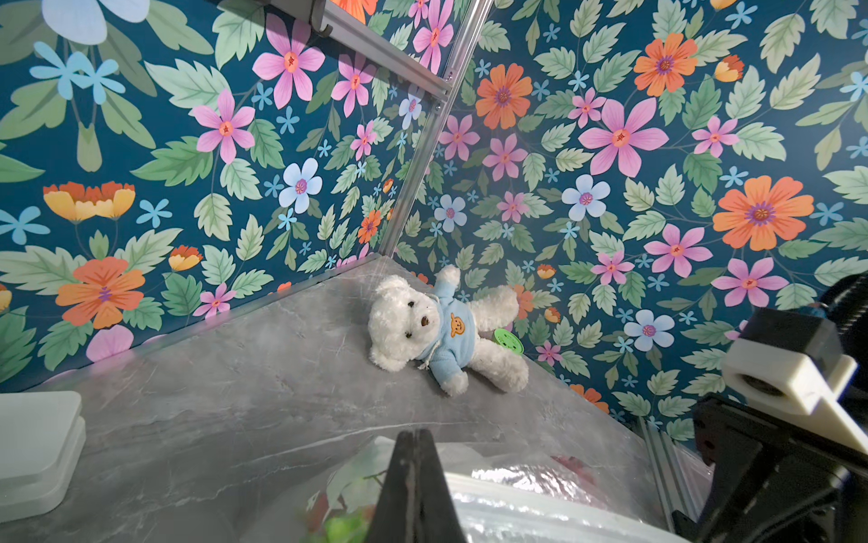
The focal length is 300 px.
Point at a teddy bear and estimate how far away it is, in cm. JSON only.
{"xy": [423, 326], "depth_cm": 48.2}
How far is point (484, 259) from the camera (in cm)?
77.6
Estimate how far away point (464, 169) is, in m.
0.73
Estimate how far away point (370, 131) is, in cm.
55.8
